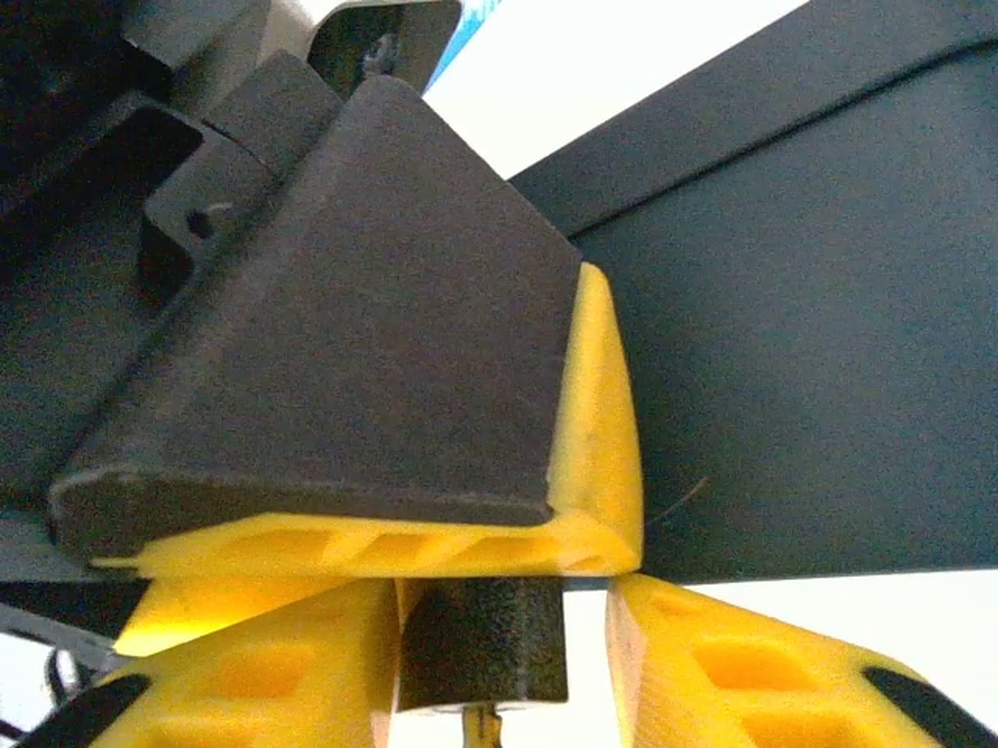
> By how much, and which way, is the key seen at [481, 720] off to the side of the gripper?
left 0.3cm
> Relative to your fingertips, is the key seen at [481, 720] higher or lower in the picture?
lower
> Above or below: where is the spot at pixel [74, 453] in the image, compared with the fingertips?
above
